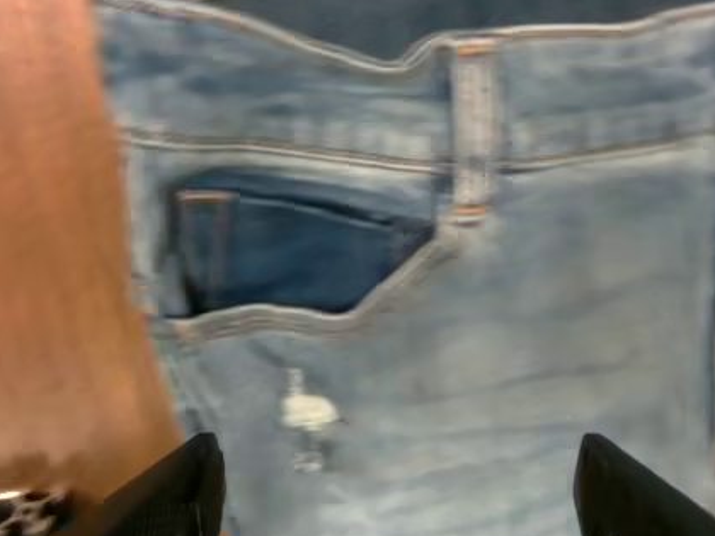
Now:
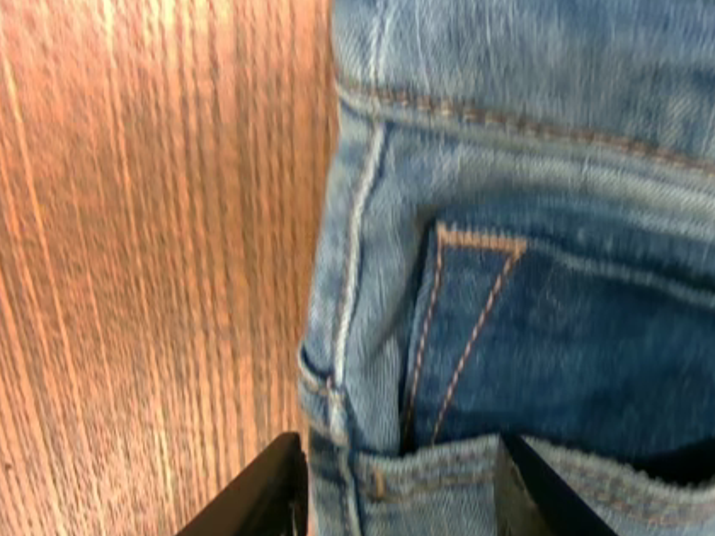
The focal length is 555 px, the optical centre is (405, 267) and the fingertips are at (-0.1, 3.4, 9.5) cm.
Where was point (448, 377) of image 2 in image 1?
[213, 272]
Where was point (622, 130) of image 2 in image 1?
[250, 136]
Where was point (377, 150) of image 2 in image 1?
[134, 159]
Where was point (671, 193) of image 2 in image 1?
[290, 160]
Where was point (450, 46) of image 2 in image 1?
[151, 110]
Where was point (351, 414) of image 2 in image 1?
[156, 296]
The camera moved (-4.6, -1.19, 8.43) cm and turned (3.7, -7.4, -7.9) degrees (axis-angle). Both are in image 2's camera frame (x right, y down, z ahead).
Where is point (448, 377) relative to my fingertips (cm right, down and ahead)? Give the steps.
Match in image 1: (213, 272)
Lens distortion: small
With the camera's turn undone = (213, 272) rotated by (-3.7, 7.4, 7.9) degrees = (289, 286)
Disparity in x = 289 - 448 = -159 px
Pixels from centre = 289 - 405 = -116 px
Depth = (focal length · move right - pixels from centre · move ahead) / disparity = (555 · (-4.6) - (-116) · 8.43) / (-159) = (-2553 - (-977.88)) / (-159) = -1575.12 / (-159) = 9.9 cm
Right of the camera = (x - centre x) · depth / focal length = (448 - 405) · 9.9 / 555 = 0.8 cm
Down from the camera = (y - centre y) · depth / focal length = (377 - 267) · 9.9 / 555 = 2.0 cm
From the fingertips = (right, down, depth) - fingertips = (0.8, 2.0, 9.9) - (-0.1, 3.4, 9.5) = (0.9, -1.4, 0.4) cm
Would closing now pinch that exact spot? maybe
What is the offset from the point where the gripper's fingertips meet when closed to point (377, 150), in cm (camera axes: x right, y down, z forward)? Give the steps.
Match in image 1: (134, 159)
Lens distortion: small
With the camera's turn undone = (134, 159) rotated by (-3.7, 7.4, 7.9) degrees = (234, 171)
Disparity in x = 234 - 377 = -143 px
Pixels from centre = 234 - 405 = -171 px
Depth = (focal length · move right - pixels from centre · move ahead) / disparity = (555 · (-4.6) - (-171) · 8.43) / (-143) = (-2553 - (-1441.53)) / (-143) = -1111.47 / (-143) = 7.8 cm
Right of the camera = (x - centre x) · depth / focal length = (377 - 405) · 7.8 / 555 = -0.4 cm
Down from the camera = (y - centre y) · depth / focal length = (150 - 267) · 7.8 / 555 = -1.6 cm
From the fingertips = (right, down, depth) - fingertips = (-0.4, -1.6, 7.8) - (-0.1, 3.4, 9.5) = (-0.3, -5.0, -1.7) cm
Would closing now pinch that exact spot? no
